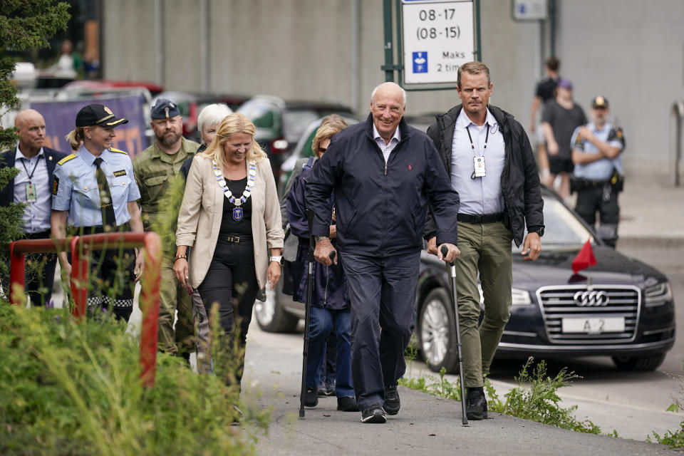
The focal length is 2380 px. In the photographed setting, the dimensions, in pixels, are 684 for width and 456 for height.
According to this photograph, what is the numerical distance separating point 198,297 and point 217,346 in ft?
15.7

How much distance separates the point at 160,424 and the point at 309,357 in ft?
22.0

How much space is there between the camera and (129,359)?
934 centimetres

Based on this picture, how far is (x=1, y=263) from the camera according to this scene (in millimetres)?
13484

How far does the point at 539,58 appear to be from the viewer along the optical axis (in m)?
53.4

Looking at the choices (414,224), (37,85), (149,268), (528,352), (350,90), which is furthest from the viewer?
(350,90)

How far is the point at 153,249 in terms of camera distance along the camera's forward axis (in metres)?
9.55

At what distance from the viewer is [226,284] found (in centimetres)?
1392

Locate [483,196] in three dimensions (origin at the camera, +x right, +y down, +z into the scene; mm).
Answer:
(872, -195, 14664)

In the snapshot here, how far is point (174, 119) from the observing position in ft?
52.4

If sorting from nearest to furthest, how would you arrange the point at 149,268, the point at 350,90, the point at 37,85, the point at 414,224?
1. the point at 149,268
2. the point at 414,224
3. the point at 37,85
4. the point at 350,90

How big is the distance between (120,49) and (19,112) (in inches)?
2172

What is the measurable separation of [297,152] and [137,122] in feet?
10.3

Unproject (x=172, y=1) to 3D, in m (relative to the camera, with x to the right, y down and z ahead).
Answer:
(-4.93, -6.60, 69.37)

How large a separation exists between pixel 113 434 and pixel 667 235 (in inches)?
1084

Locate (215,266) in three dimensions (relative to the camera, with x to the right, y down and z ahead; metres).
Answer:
(-0.74, 0.22, 13.88)

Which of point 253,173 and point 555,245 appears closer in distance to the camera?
point 253,173

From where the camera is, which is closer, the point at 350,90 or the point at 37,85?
the point at 37,85

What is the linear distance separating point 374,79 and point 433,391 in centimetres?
4992

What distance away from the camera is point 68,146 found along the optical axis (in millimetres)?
29312

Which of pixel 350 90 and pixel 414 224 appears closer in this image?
pixel 414 224

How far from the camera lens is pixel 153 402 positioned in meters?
9.07

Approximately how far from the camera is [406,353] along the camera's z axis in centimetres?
1859
